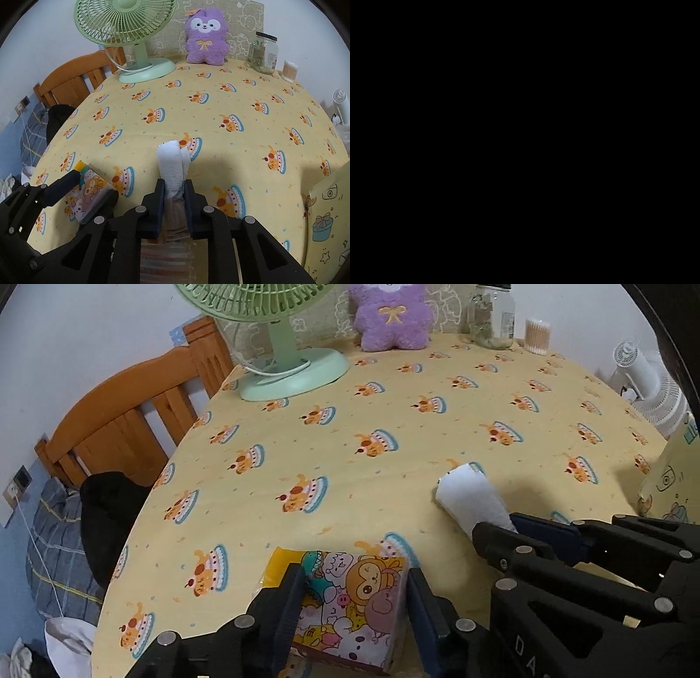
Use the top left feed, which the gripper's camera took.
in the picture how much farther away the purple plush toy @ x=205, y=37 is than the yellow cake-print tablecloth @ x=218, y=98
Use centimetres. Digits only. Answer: 5.7
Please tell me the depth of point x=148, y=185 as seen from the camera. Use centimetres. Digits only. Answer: 13.5
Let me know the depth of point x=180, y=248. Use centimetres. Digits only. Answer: 7.8
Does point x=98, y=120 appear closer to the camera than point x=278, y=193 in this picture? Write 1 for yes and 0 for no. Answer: 0
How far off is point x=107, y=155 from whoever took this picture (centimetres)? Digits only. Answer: 16.6
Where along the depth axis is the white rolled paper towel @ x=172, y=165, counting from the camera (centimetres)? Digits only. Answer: 12.1
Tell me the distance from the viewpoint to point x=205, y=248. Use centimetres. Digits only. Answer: 9.1
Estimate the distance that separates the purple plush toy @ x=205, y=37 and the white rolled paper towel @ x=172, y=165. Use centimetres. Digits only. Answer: 38.3
